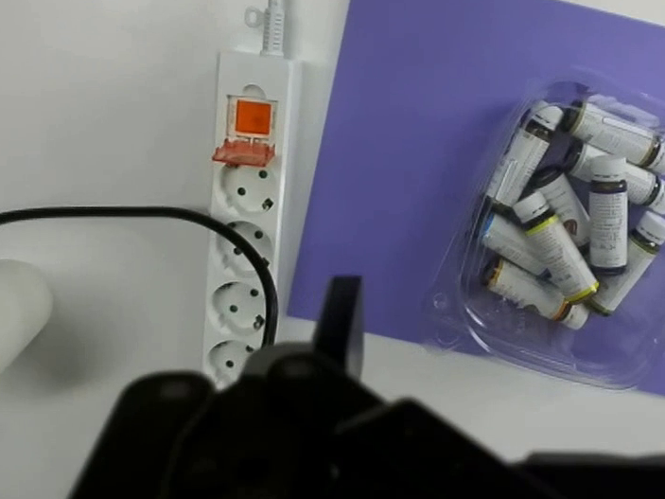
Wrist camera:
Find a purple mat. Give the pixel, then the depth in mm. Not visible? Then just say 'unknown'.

(419, 129), 471 mm

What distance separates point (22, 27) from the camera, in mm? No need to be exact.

481 mm

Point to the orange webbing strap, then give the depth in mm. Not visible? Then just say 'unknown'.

unknown

